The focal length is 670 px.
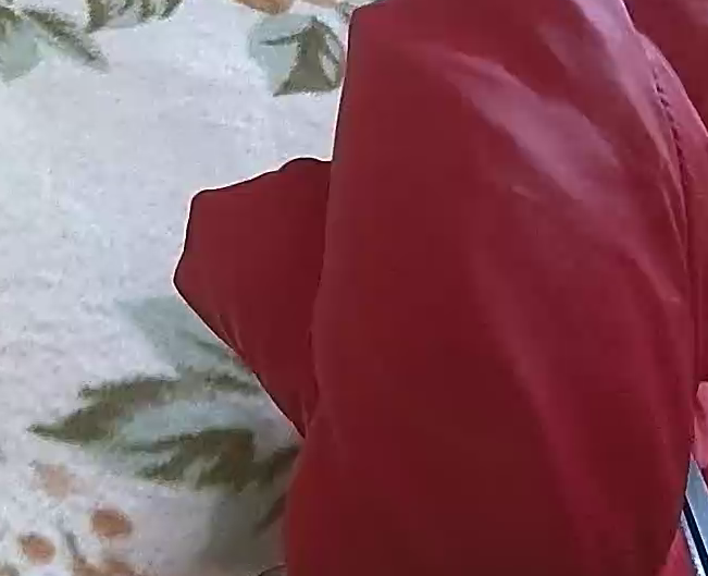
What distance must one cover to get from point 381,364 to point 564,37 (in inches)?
1.99

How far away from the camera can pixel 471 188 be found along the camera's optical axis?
77mm

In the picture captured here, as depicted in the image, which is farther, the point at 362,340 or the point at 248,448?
the point at 248,448

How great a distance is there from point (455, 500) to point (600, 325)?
26 millimetres

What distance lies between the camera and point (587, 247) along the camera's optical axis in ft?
0.252

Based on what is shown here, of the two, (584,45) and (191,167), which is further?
(191,167)

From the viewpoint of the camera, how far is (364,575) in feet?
0.235

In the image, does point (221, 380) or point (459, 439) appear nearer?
point (459, 439)

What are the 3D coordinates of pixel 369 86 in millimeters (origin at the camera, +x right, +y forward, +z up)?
(1, 88, 27)

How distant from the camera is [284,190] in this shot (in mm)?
141

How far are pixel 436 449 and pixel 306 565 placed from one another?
22 mm

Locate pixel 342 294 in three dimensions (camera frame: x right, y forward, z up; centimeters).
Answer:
(-0.1, 8.2, -0.1)

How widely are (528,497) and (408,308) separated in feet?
0.082

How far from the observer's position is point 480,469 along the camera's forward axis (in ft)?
0.234

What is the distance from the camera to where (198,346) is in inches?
8.25

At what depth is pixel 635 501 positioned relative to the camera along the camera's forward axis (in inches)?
2.85

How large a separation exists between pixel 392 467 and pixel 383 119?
4.3cm

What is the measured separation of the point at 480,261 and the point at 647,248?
0.023m

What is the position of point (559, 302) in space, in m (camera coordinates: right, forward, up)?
(0.023, 0.075, -0.002)

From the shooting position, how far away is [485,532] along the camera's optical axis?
70 mm

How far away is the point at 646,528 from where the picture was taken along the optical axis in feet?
0.237
